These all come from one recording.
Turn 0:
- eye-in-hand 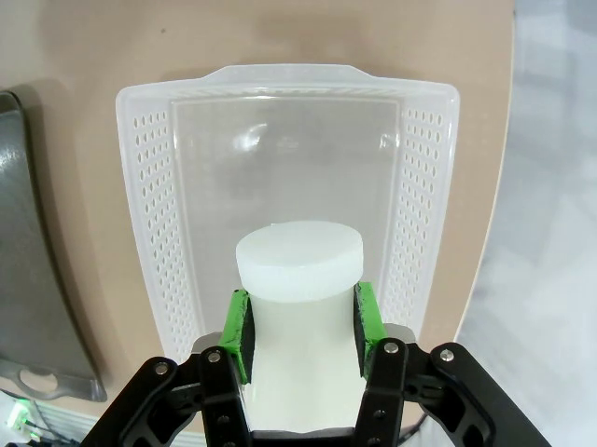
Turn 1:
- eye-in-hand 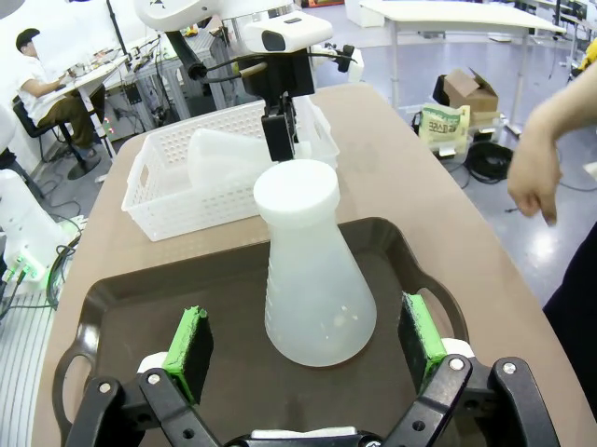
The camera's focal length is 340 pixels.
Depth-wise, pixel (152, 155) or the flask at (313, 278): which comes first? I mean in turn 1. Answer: The flask at (313, 278), I think.
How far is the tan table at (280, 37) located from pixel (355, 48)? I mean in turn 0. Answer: Around 5.9 cm, point to point.
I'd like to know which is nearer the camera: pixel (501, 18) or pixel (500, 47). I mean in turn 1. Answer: Going with pixel (501, 18).
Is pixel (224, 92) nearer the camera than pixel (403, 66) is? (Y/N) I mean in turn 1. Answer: Y
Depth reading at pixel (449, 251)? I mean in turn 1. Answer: Approximately 35.8 cm.
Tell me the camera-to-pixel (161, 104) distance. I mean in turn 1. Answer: Maybe 250.4 cm.
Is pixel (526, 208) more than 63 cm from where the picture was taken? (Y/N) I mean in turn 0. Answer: Y
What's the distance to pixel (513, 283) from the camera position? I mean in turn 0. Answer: 103.2 cm from the camera.
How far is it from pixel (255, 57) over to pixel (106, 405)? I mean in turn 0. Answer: Somewhere around 49.3 cm.
